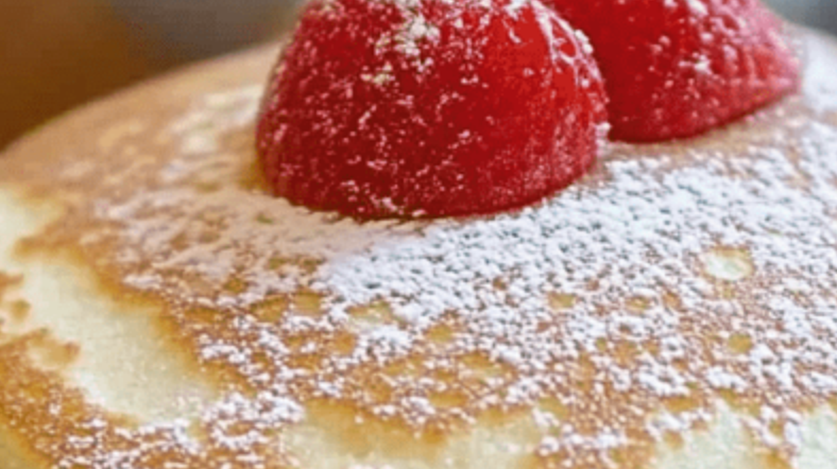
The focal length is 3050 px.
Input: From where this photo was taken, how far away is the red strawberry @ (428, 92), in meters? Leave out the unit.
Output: 0.272
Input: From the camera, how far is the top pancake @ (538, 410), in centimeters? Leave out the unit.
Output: 25.6
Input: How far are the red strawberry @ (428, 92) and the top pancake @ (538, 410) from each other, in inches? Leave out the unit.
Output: 1.4
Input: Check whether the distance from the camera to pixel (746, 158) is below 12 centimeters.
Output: no
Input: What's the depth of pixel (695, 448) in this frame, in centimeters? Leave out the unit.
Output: 25.3
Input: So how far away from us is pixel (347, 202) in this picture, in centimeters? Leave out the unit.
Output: 27.8
